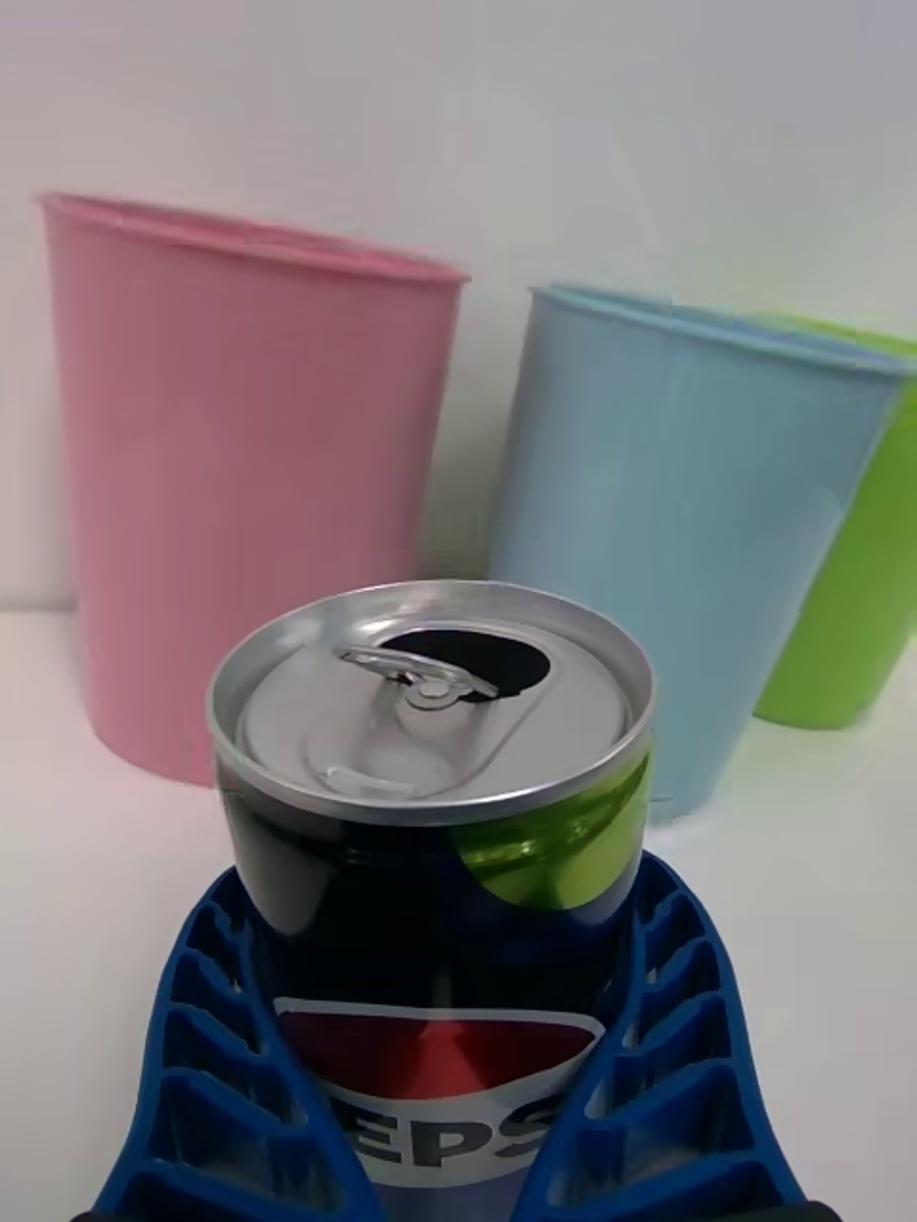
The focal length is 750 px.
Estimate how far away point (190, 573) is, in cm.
29.0
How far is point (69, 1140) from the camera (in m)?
0.212
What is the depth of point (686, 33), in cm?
39.5
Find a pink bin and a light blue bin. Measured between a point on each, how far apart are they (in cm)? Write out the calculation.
Pink bin: at (224, 430), depth: about 26.3 cm
Light blue bin: at (702, 489), depth: about 28.0 cm
Difference in the image plane: about 17.4 cm
Depth difference = 28.0 - 26.3 = 1.7 cm
Straight-line distance = sqrt(difference in the image plane^2 + depth difference^2) = sqrt(17.4^2 + 1.7^2) = 17.5 cm
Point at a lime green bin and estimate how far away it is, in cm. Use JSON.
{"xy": [864, 604], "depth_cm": 42.3}
